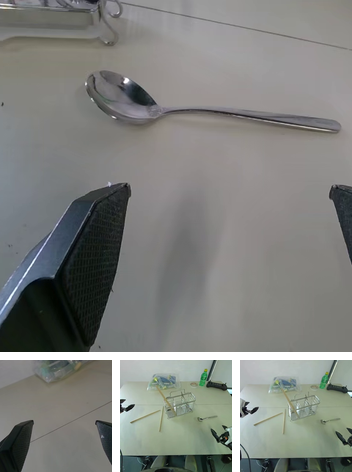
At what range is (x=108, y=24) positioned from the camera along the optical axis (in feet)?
0.758

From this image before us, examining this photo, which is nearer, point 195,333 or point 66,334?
point 66,334

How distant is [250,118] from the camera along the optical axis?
195 mm

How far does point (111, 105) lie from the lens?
7.05 inches

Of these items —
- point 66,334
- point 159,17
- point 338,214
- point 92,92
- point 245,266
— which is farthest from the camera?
point 159,17

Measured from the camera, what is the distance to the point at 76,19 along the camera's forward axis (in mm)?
219

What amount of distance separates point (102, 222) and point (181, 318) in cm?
6.6

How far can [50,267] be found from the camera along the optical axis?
0.059 meters

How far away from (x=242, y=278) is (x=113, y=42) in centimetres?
20.6

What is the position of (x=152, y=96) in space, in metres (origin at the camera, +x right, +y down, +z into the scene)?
(-0.016, -0.055, 0.199)

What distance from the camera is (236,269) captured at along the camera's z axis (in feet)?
0.436

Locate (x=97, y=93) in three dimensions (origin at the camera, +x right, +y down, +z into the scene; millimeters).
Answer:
(-49, -52, 184)

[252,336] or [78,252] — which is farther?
[252,336]

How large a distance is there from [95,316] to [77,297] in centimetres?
1.1

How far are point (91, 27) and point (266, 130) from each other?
0.160m

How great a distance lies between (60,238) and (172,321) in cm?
7.3

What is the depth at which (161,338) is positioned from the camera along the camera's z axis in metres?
0.113

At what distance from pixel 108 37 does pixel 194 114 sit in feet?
0.361

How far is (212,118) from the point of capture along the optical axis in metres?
0.192

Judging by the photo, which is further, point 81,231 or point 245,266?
point 245,266

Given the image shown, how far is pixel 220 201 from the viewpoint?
15.4 centimetres

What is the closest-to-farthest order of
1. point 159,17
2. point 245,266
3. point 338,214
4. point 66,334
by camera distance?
point 66,334, point 338,214, point 245,266, point 159,17

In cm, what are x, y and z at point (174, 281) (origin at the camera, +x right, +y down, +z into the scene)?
(-0.1, 4.7, 12.7)
